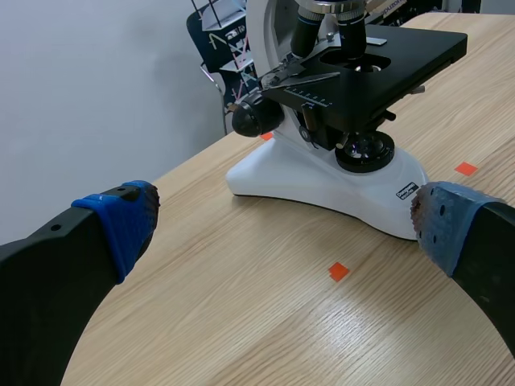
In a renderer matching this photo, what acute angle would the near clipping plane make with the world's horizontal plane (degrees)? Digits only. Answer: 50
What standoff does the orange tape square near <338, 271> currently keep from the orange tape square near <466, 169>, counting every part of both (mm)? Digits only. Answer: 194
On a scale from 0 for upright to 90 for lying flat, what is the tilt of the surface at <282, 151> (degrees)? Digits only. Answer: 71
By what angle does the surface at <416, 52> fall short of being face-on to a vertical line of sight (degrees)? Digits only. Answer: 5
